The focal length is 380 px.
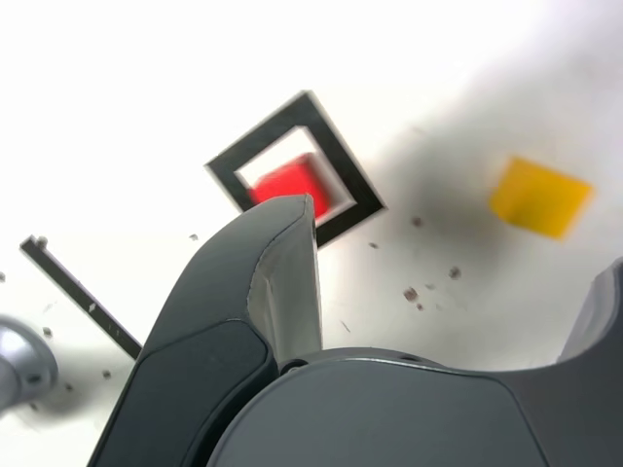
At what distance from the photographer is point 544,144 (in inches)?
10.45

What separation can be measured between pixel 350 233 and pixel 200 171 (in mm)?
128

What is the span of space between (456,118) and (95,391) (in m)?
0.430

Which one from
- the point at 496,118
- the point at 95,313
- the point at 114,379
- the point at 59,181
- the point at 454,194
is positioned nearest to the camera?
the point at 496,118

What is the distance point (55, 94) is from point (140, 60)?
74mm

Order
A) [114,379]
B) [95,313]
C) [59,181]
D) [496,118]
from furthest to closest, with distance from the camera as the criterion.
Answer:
[114,379], [95,313], [59,181], [496,118]

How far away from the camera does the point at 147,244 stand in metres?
0.324

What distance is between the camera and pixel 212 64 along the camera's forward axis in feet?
0.869

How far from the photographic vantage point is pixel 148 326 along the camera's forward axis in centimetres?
35.7

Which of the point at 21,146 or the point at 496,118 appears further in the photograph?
the point at 21,146

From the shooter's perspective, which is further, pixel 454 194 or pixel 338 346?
pixel 338 346

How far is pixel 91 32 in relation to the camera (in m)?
0.263

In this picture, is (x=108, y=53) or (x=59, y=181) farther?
(x=59, y=181)

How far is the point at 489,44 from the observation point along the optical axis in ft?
0.804

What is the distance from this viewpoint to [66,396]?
0.403m

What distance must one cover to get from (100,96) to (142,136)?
0.040m

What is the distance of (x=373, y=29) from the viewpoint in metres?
0.248

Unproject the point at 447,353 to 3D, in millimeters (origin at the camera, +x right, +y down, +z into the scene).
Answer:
(124, 107, 338)

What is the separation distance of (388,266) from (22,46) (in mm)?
318

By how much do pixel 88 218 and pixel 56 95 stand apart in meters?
0.098

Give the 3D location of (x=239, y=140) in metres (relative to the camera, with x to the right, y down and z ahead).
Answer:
(-0.051, -0.070, 0.283)

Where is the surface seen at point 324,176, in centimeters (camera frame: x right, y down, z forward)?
(1.2, -4.3, 28.7)

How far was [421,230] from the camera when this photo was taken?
297 millimetres
